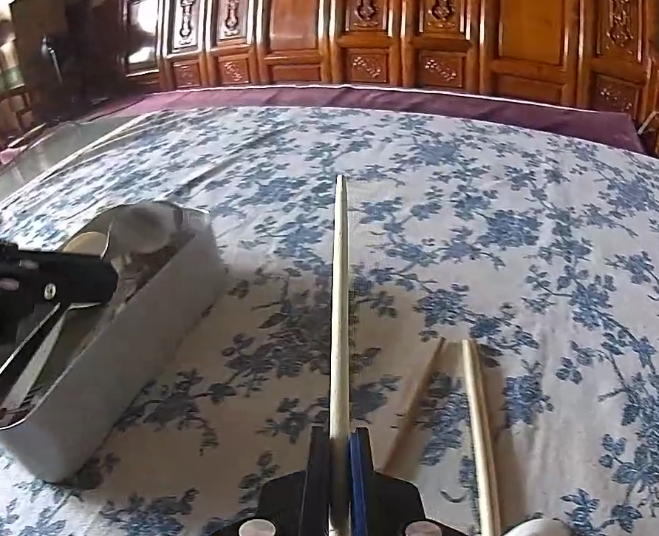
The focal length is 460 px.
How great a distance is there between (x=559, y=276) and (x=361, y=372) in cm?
17.2

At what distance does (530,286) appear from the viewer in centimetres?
30.4

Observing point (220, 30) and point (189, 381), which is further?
point (220, 30)

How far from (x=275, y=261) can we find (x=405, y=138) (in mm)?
287

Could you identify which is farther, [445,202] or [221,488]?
[445,202]

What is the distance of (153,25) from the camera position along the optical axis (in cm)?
154.5

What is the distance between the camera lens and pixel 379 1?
116.8 centimetres

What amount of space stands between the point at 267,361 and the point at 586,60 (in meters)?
1.165

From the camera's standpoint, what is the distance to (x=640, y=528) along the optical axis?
15.3 cm

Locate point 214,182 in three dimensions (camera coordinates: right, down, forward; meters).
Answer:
(-0.129, -0.098, 0.498)

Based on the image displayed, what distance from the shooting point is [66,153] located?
74.5 centimetres

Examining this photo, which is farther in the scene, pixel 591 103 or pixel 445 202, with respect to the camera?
pixel 591 103

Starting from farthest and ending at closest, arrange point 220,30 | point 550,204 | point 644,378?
point 220,30 > point 550,204 > point 644,378

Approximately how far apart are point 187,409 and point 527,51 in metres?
1.203

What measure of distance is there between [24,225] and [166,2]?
55.53 inches

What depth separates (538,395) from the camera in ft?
0.749

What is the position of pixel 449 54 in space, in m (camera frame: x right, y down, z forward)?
(0.325, -0.603, 1.140)

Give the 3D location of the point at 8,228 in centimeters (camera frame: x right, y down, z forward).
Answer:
(-43.5, -7.0, 50.7)

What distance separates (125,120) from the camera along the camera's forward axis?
2.747 ft

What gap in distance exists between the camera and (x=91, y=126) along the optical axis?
0.880 metres

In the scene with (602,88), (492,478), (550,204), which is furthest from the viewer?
(602,88)

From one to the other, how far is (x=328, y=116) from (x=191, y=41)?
1166 millimetres

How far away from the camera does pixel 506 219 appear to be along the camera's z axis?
37.9cm
